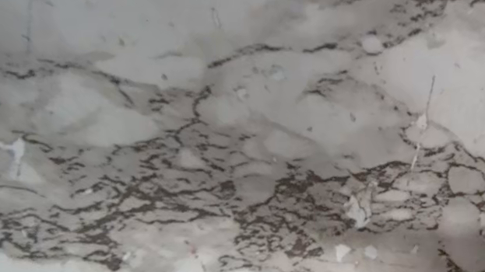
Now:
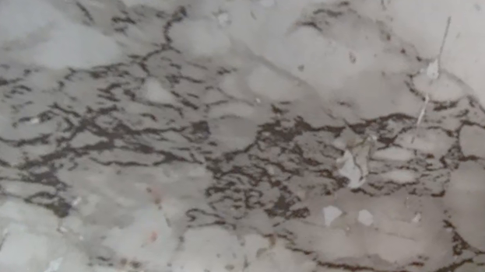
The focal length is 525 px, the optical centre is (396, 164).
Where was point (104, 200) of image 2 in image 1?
[149, 254]
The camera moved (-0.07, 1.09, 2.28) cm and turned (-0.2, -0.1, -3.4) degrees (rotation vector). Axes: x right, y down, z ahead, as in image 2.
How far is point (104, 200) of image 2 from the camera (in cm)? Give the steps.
Match in image 1: (149, 254)
Lens distortion: small, but non-square pixels can throw off triangulation
Depth ~ 12.8 cm
